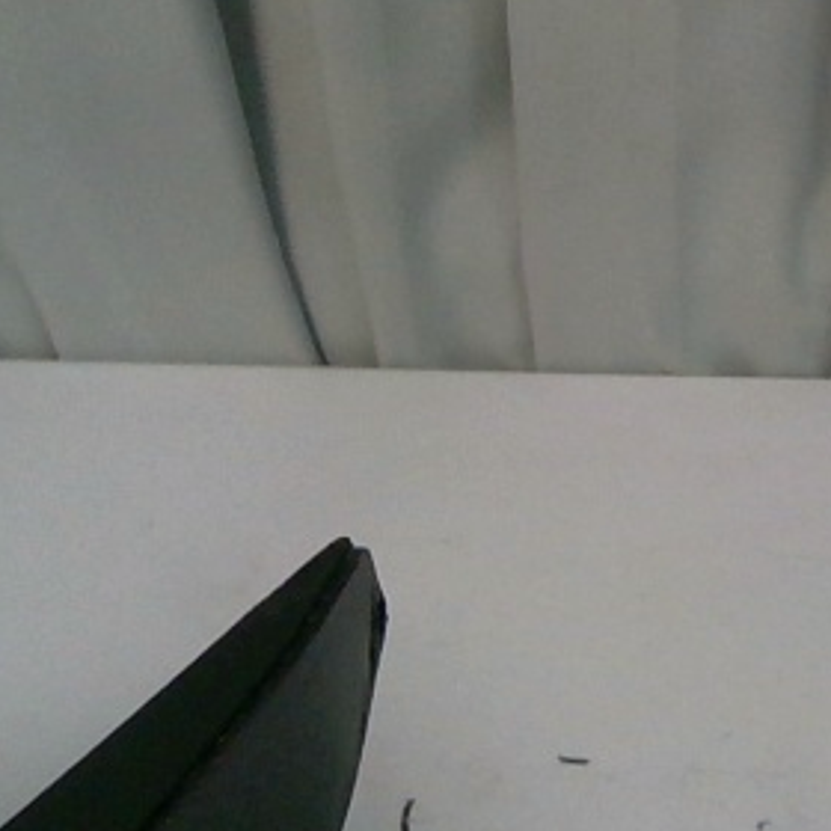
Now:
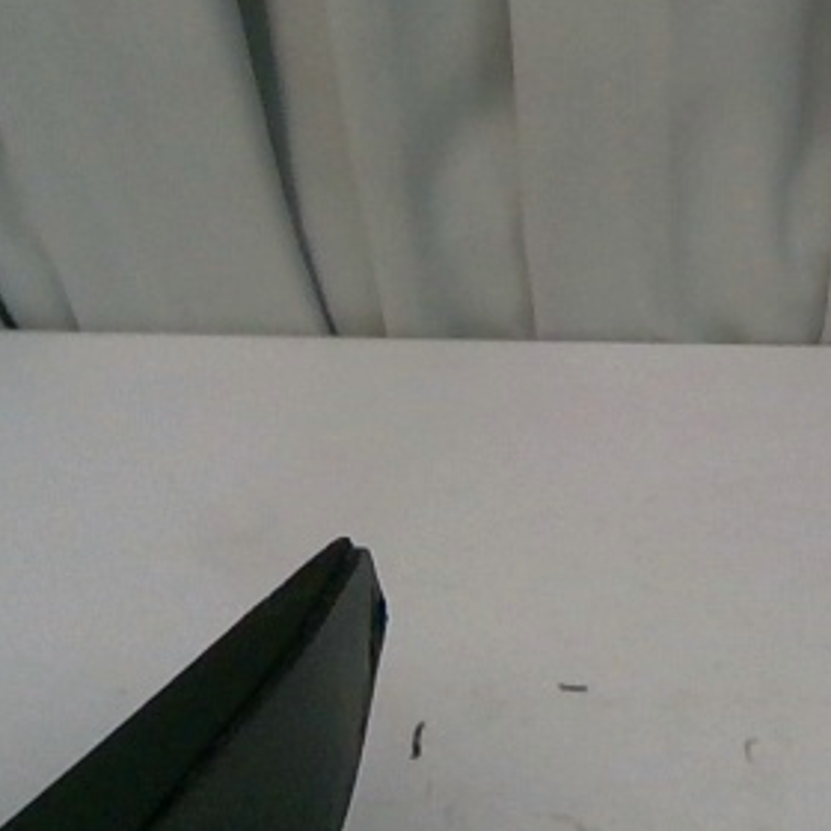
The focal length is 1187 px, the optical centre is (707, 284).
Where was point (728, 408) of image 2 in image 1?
[737, 444]
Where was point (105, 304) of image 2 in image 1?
[85, 332]
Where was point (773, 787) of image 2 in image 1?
out of view
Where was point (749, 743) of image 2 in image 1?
[760, 819]
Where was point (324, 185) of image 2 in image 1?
[314, 211]
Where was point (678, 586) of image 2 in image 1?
[684, 641]
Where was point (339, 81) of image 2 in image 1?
[328, 105]
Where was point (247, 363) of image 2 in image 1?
[234, 394]
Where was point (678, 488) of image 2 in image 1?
[684, 532]
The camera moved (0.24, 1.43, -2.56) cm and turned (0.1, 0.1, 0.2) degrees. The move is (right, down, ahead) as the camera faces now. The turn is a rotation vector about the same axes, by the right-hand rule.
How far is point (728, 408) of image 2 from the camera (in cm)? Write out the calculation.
Same point in image 1: (737, 444)
Lens distortion: small
Corrected for the turn = (737, 444) rotated by (-0.1, -0.1, -0.2) degrees = (735, 446)
Parallax in y = 446 − 408 = 38 px
Pixels from centre = 446 − 284 = 162 px
Depth = (focal length × move down − pixels from centre × move ahead) ÷ parallax = (1187 × 1.43 − 162 × (-2.56)) ÷ 38 = (1697.41 − (-414.72)) ÷ 38 = 2112.13 ÷ 38 = 55.6 cm
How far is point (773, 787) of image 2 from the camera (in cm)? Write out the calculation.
Same point in image 1: out of view, so can't triangulate
Estimated depth ≈ 37.4 cm
